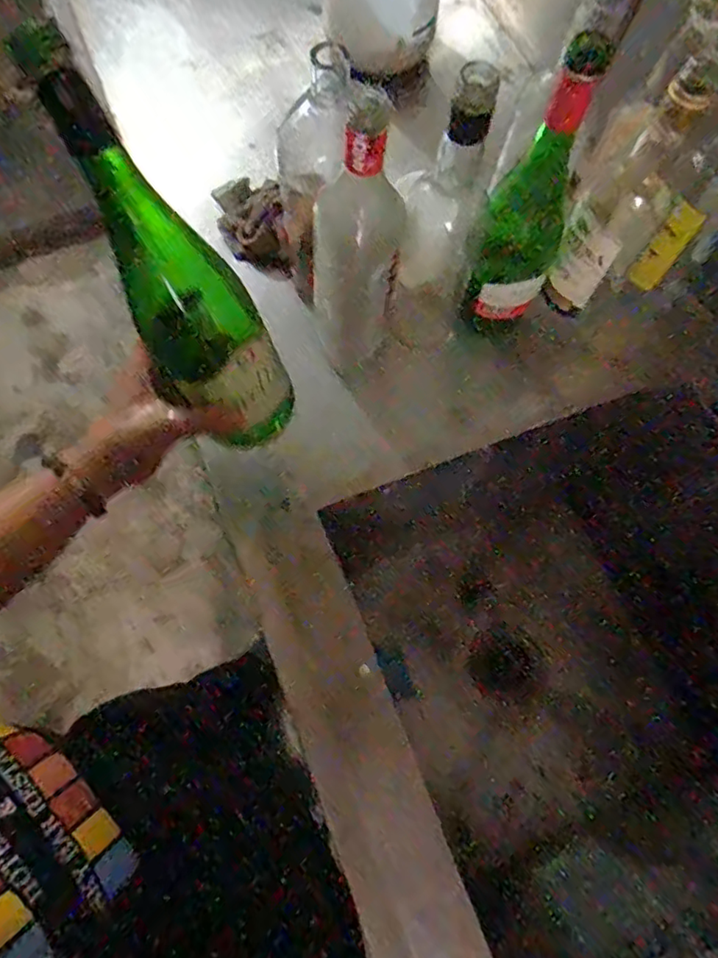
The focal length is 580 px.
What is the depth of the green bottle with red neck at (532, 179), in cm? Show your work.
Opposite edges: (581, 31), (499, 323)
Physical size ≈ 27.5 cm
Apparent size = √((581 - 499)² + (323 - 31)²) = 303 px
Distance = focal length × physical size / apparent size = 580 × 27.5 / 303 = 52.6 cm
